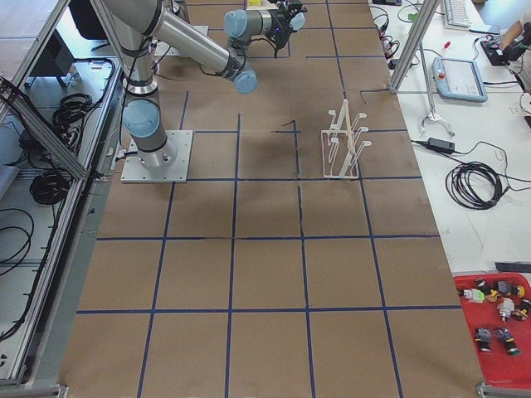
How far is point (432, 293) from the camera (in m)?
0.962
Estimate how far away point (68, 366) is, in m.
0.873
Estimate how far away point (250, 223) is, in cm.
109.0
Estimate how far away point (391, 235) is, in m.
1.058
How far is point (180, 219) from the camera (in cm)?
110.0
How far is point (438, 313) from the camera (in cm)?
93.2
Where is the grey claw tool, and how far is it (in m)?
(432, 114), 1.418 m
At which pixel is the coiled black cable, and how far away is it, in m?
(470, 185), 1.215 m
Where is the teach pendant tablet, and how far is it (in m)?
(456, 80), 1.516 m
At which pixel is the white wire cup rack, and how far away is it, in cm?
(338, 160), 120.2 cm
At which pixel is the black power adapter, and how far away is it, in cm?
(443, 145), 132.7 cm
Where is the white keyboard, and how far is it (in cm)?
(458, 16), 176.5 cm
